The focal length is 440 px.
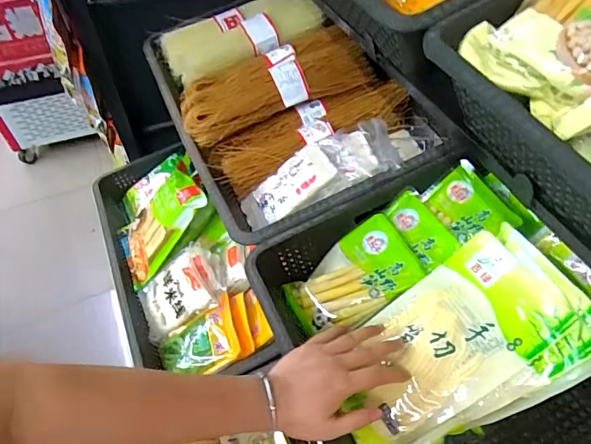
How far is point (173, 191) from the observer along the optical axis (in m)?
0.837

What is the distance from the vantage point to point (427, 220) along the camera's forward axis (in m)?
0.581

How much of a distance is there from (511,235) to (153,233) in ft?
2.107

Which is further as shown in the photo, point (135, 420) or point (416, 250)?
point (416, 250)

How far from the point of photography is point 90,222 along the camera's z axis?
1884 millimetres

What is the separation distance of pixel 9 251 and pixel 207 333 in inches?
61.04

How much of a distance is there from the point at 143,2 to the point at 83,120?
1166 millimetres

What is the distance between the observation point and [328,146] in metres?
0.665

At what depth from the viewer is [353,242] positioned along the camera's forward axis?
23.37 inches

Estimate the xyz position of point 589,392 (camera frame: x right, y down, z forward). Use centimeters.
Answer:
(33.6, 19.4, 47.6)

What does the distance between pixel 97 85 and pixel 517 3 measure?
0.917m

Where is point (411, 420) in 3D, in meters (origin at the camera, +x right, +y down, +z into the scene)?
(0.124, 0.211, 0.455)

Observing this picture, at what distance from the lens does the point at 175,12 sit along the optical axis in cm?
95.4

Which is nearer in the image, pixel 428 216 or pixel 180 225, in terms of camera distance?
pixel 428 216

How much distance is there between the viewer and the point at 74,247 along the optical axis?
75.61 inches

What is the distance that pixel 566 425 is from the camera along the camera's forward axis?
46.4cm

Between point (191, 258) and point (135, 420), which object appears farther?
point (191, 258)

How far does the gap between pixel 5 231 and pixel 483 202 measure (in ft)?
6.445

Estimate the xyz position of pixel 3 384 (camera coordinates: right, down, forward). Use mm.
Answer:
(-203, 114, 316)

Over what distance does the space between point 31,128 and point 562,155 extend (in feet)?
7.098

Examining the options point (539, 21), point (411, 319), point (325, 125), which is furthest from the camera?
point (325, 125)

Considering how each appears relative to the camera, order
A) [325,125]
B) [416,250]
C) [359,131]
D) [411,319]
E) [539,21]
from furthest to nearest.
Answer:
1. [325,125]
2. [359,131]
3. [416,250]
4. [411,319]
5. [539,21]

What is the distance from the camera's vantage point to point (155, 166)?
1043 millimetres
